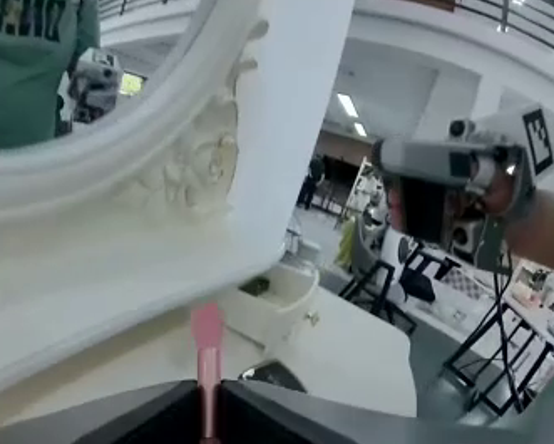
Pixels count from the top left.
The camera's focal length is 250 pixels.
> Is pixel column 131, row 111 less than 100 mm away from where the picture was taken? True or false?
false
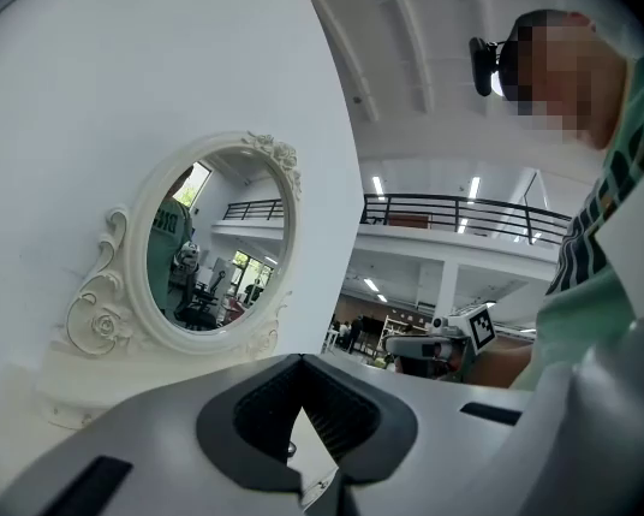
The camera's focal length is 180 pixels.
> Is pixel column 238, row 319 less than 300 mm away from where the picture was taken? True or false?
false
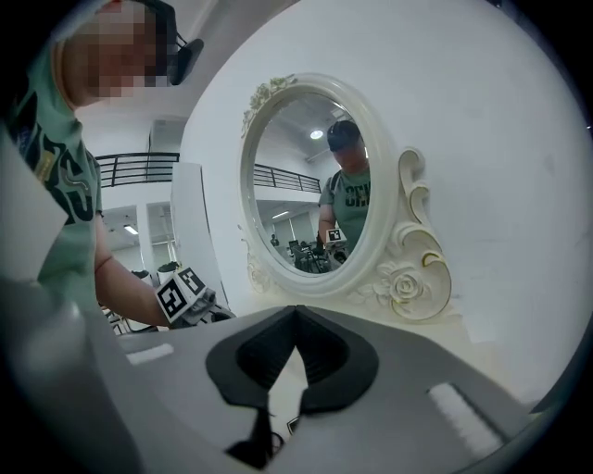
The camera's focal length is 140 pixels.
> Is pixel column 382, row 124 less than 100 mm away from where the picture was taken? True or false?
false
